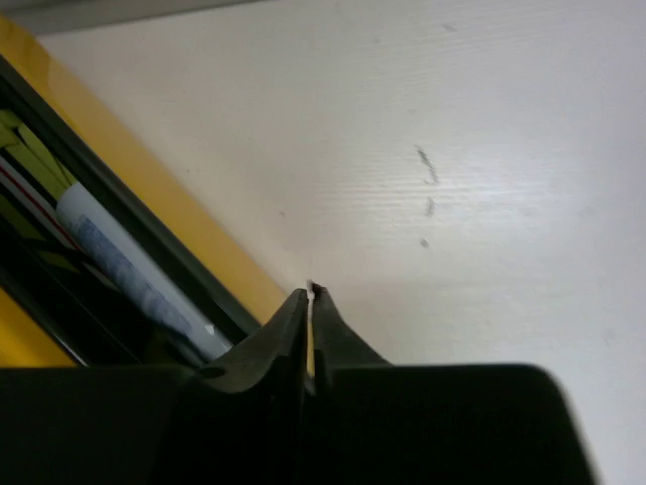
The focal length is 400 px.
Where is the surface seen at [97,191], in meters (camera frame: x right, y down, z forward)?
(-0.125, -0.030, 0.217)

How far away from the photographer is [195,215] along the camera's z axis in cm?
28.0

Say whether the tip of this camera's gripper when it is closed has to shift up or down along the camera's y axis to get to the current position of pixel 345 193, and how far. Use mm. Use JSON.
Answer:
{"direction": "up", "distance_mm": 53}

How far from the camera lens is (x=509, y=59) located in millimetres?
248

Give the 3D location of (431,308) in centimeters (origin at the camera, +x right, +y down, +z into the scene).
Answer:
(6.7, 4.0, 25.2)

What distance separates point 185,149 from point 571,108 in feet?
0.84

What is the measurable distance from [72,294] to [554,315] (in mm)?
277

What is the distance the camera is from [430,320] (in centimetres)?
25.2

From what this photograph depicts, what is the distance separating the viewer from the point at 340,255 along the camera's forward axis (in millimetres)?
263

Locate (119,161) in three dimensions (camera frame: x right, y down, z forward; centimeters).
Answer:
(-15.1, -6.2, 29.1)

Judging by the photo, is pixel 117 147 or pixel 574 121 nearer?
pixel 574 121

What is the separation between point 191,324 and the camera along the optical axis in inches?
7.97

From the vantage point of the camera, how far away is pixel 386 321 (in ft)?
0.84

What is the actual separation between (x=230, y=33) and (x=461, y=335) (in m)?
0.26

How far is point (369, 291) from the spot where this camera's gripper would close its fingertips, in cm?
11.5

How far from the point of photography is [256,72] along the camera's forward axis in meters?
0.28

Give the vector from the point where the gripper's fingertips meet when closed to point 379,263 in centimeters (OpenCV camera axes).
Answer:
(4.0, -0.8, 10.9)

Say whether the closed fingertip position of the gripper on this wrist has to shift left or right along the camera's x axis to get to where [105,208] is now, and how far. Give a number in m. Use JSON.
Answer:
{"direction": "left", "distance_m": 0.114}

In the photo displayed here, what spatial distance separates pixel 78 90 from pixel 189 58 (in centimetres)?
9.0

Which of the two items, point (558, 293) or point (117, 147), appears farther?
point (117, 147)

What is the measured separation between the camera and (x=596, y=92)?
239 mm

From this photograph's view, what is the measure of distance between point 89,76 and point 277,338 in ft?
0.99

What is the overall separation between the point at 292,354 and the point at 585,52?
26.7 cm

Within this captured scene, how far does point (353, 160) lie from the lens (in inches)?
10.35
